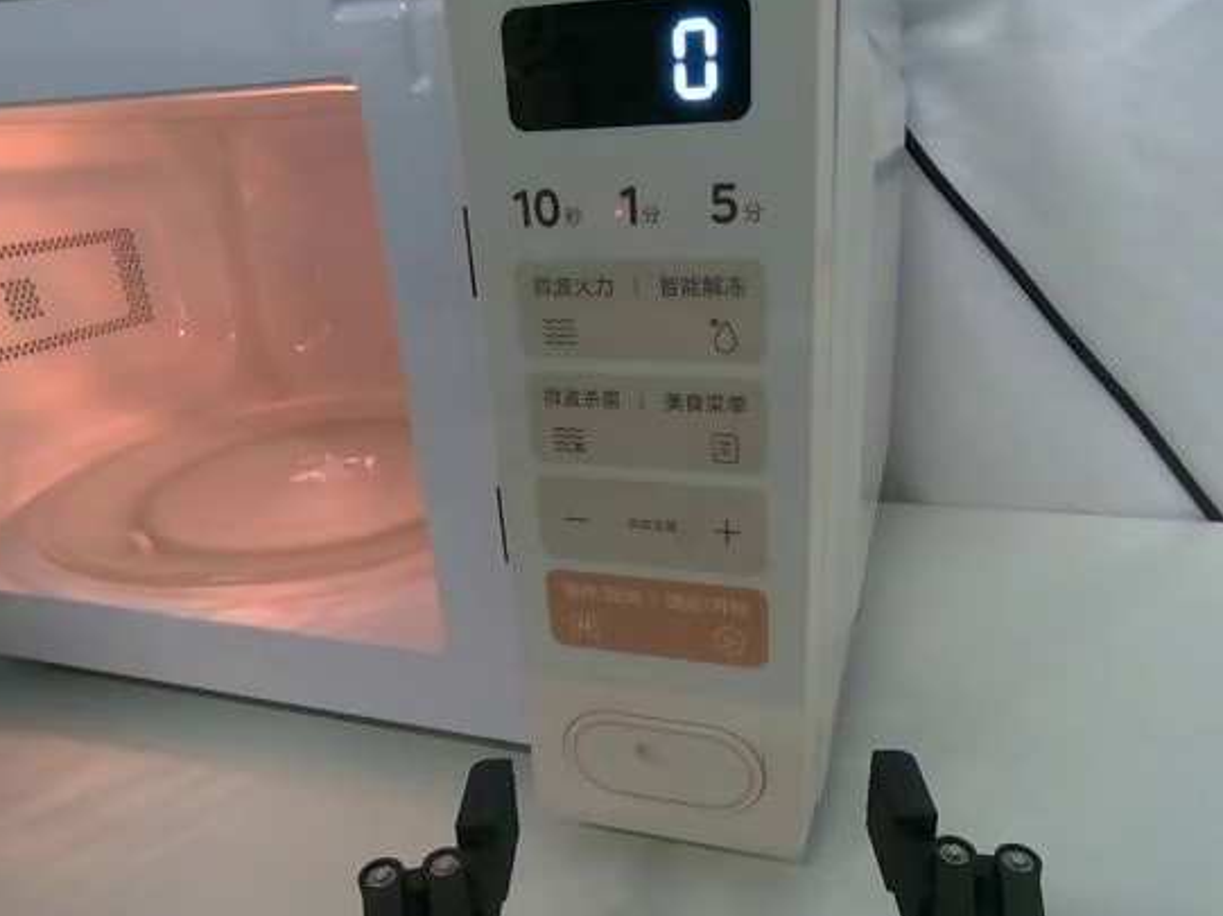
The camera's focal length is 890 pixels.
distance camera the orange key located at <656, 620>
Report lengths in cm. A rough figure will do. 23 cm.
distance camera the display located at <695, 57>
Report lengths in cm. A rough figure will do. 18 cm.
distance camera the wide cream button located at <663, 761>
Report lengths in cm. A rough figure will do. 25 cm.
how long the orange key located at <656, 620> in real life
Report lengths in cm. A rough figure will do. 6 cm.
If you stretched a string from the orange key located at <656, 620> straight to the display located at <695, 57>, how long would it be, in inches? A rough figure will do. 5 in.
